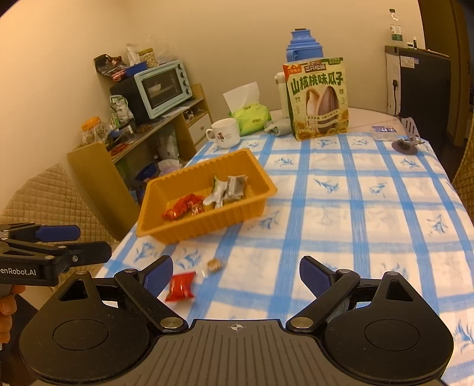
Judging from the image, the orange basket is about 27.6 cm long.
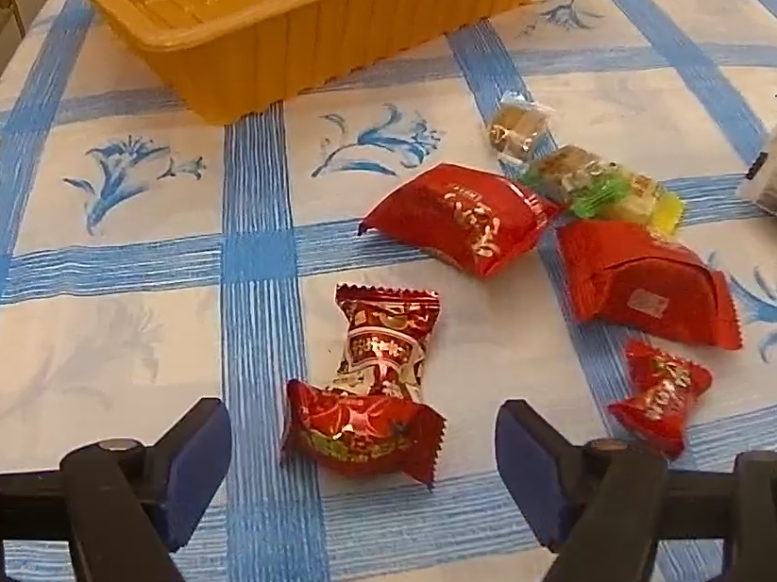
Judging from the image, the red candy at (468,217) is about 5.3 cm long.
